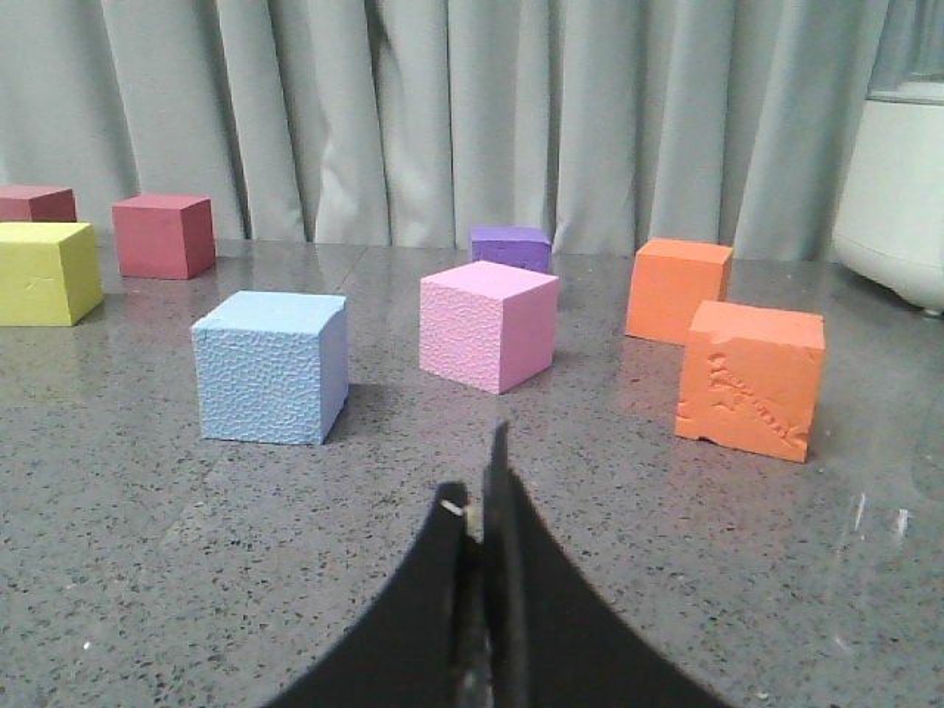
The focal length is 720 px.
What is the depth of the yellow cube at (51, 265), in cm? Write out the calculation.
True size: about 7.4 cm
Edge pixels: (51, 223), (51, 325)
Size in pixels = 325 - 223 = 102 px
Depth = focal length * true size / size in pixels = 720 * 7.4 / 102 = 52.2 cm
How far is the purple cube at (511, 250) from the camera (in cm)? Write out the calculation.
True size: about 5.9 cm
Edge pixels: (471, 250), (549, 250)
Size in pixels = 549 - 471 = 78 px
Depth = focal length * true size / size in pixels = 720 * 5.9 / 78 = 54.5 cm
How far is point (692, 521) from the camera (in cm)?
30.9
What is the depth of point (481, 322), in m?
0.415
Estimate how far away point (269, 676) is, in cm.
22.3
